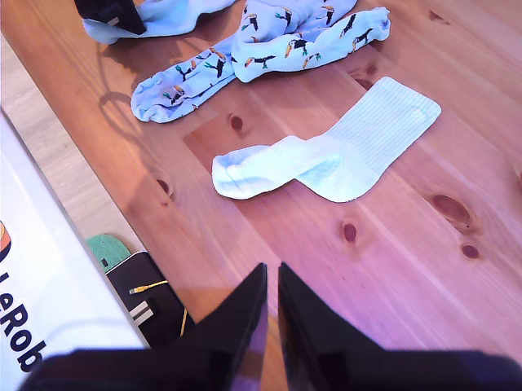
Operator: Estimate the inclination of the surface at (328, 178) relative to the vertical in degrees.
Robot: 52
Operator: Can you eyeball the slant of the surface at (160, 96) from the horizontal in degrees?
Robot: 13
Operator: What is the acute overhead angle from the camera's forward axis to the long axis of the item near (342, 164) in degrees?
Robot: 66
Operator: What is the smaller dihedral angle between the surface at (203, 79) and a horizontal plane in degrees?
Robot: 13
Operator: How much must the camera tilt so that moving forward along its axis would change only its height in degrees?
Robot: 24
